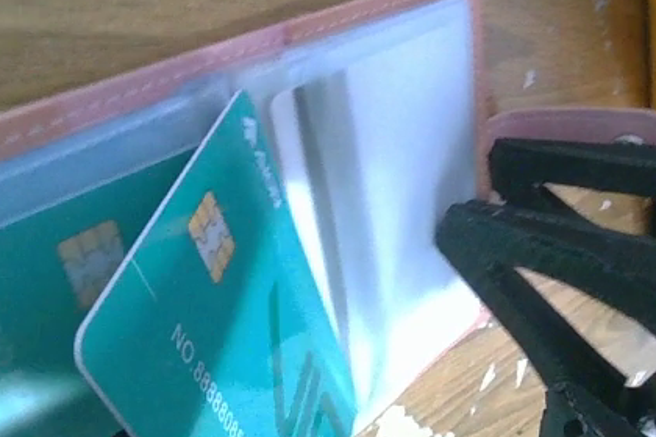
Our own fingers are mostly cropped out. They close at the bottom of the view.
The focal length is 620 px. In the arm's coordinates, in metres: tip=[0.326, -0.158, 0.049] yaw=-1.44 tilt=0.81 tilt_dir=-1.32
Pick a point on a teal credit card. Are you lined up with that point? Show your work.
Teal credit card: at (208, 345)
Where the gripper would land, going straight down: (292, 370)
Error right in the picture ≈ -0.019 m
Error up in the picture ≈ 0.018 m
Picture right, in the arm's axes = (cos(yaw), sin(yaw)) = (cos(-1.44), sin(-1.44)) = (0.130, -0.991)
Picture up, in the arm's axes = (-sin(yaw), cos(yaw)) = (0.991, 0.130)
Move = error right · picture right + error up · picture up = -0.019 · (0.130, -0.991) + 0.018 · (0.991, 0.130) = (0.015, 0.021) m
Goal = tip + move = (0.326, -0.158) + (0.015, 0.021) = (0.341, -0.137) m
Length of the move = √(0.015² + 0.021²) = 0.026 m
Lined up (within 0.02 m)? 0.026 ≥ 0.02, so no
